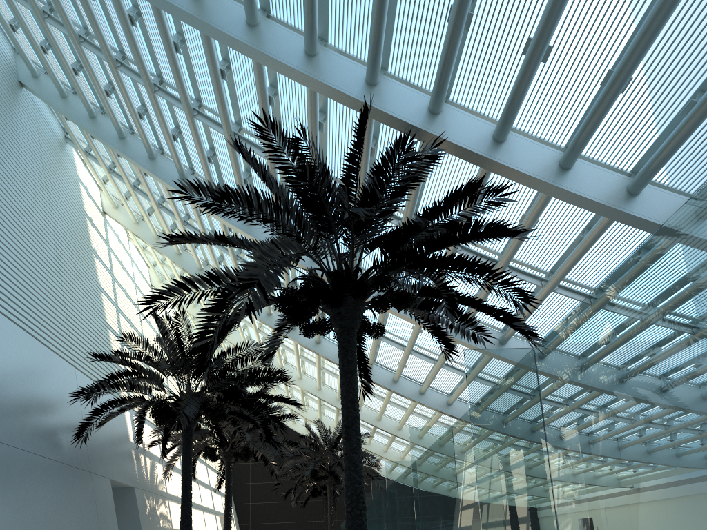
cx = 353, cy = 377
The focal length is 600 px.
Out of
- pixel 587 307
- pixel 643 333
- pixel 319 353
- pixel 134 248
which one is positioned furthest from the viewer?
pixel 134 248

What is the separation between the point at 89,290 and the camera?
16.9 meters

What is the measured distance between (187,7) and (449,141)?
4192mm

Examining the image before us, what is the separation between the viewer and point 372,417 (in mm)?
25664

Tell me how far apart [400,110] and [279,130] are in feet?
6.12

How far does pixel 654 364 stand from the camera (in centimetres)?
276

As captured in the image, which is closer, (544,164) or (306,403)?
(544,164)

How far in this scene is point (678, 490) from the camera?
261 cm

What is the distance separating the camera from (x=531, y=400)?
4.19m

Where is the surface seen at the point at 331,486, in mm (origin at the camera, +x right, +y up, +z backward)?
(-939, -4745, -25976)

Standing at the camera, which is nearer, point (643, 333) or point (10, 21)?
point (643, 333)

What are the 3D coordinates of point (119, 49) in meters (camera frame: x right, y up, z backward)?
(-4.64, 6.51, -11.95)

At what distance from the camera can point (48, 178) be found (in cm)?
1566

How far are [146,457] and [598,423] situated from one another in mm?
17191

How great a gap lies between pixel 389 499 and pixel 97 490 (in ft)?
24.5

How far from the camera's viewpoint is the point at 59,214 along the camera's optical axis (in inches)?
621

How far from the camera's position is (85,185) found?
19327 mm

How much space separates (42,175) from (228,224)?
5.09 meters

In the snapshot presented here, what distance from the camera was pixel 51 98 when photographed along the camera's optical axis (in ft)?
49.4

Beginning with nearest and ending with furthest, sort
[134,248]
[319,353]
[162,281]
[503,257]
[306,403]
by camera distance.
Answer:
[503,257], [319,353], [134,248], [162,281], [306,403]

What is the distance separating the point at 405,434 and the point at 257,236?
13.4m

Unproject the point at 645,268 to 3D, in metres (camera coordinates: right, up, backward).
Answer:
(1.36, 0.51, -2.82)

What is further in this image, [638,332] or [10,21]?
[10,21]
